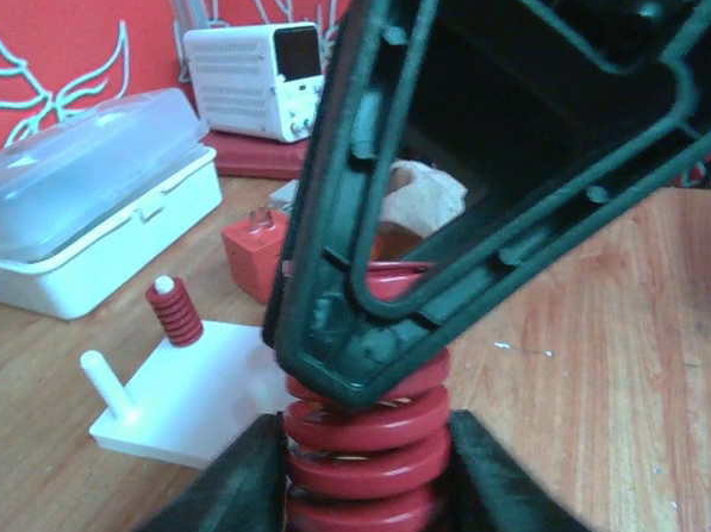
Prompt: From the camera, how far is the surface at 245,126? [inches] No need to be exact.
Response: 26 in

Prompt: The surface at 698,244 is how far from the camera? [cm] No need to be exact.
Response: 43 cm

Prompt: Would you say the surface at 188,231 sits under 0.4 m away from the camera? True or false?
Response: false

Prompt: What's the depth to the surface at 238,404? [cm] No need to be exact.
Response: 33 cm

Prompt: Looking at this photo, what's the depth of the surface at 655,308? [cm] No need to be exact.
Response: 37 cm

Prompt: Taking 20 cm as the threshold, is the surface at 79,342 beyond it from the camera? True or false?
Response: true

